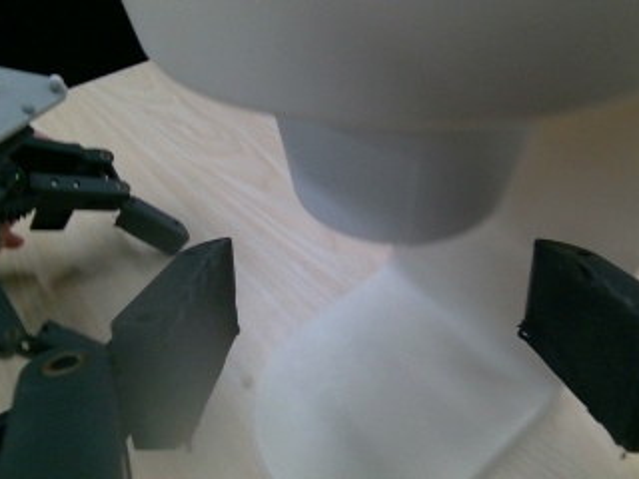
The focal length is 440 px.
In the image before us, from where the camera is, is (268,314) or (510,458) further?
(268,314)

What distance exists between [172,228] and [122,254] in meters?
0.046

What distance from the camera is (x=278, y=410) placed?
19.4cm

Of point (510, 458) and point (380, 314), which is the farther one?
point (380, 314)

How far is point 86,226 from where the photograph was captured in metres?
0.303

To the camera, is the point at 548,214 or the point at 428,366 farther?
the point at 428,366

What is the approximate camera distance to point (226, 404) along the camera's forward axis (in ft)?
0.675

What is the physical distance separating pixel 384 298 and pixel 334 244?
6.2cm

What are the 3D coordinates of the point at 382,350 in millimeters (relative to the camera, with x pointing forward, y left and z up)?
(206, -30, -53)

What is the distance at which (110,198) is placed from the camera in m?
0.248

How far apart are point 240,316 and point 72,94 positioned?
0.352m

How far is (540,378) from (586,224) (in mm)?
84

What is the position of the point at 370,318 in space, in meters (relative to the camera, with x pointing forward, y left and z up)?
(0.220, -0.026, -0.040)

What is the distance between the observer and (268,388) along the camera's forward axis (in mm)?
202

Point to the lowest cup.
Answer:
(404,190)

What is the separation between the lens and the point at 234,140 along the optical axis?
37.3cm

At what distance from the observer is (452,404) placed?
18.4 centimetres

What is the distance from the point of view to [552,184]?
0.133 meters
